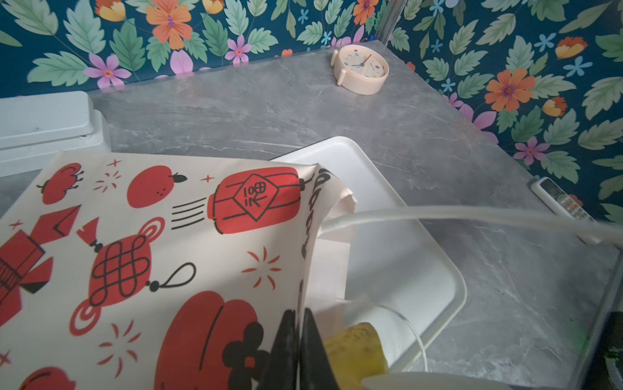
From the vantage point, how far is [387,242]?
32.8 cm

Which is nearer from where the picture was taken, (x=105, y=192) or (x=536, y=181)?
(x=105, y=192)

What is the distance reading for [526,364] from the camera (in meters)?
0.29

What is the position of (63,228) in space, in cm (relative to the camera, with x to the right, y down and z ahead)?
(-23.1, 2.9, 21.3)

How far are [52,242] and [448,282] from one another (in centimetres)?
47.3

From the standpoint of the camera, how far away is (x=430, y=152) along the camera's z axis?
1.488 ft

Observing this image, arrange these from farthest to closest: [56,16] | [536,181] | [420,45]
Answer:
[420,45] → [536,181] → [56,16]

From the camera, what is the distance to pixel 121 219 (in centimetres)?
21.5

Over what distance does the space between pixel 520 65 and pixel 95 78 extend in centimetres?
85.5

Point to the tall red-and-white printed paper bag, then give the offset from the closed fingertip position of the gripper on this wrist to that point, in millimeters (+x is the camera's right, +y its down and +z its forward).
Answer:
[152, 236], offset (-135, -17, 107)

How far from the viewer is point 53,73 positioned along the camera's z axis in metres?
0.34

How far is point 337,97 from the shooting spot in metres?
0.48

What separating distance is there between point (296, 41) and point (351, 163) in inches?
14.16

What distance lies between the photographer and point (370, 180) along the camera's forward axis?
0.38 m

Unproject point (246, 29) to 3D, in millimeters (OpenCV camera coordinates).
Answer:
(-110, -332, 458)

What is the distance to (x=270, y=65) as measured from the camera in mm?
492

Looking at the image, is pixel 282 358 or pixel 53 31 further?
pixel 53 31

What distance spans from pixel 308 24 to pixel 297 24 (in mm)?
32
